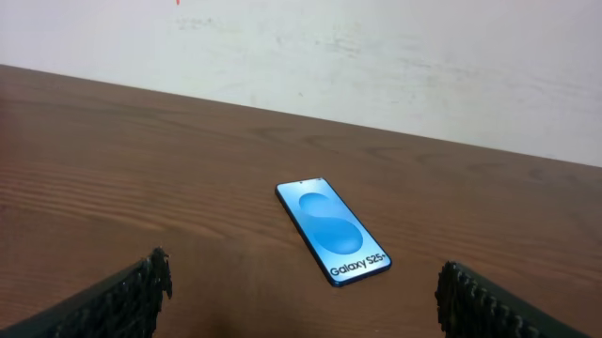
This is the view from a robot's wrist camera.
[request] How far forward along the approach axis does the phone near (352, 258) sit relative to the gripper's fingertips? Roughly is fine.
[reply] 17 cm
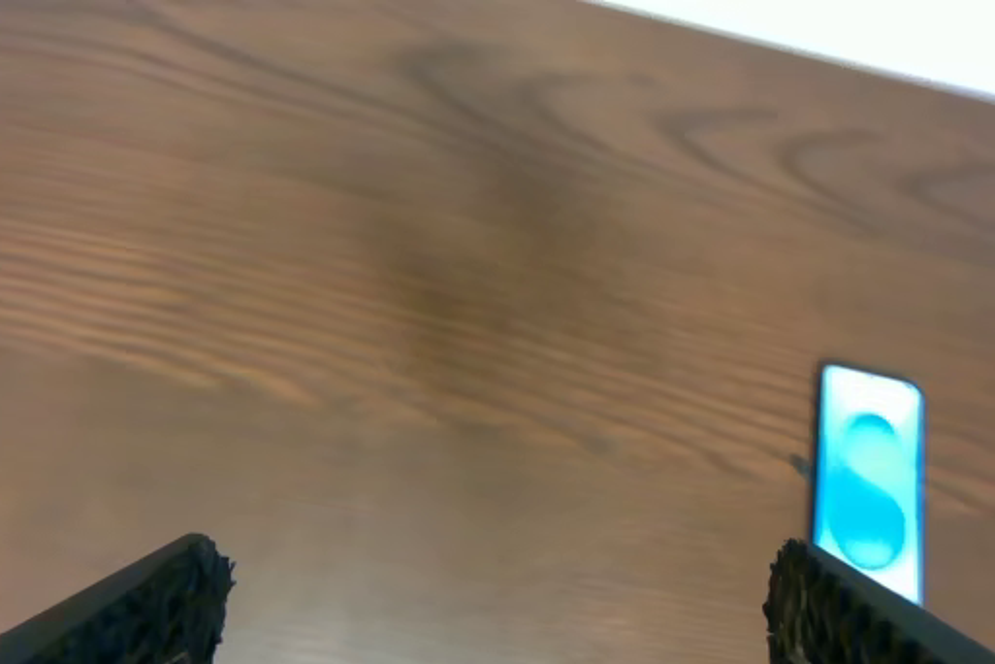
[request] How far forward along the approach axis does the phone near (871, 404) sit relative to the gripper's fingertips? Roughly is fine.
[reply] 29 cm
